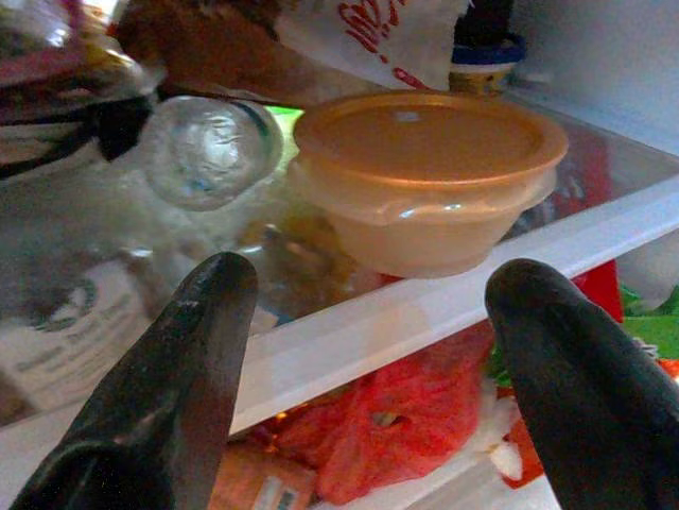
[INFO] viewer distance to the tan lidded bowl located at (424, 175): 0.157 metres
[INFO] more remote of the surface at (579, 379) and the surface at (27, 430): the surface at (27, 430)
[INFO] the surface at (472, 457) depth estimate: 0.305 metres
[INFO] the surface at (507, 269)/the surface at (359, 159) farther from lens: the surface at (359, 159)
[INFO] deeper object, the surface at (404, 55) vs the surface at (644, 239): the surface at (404, 55)
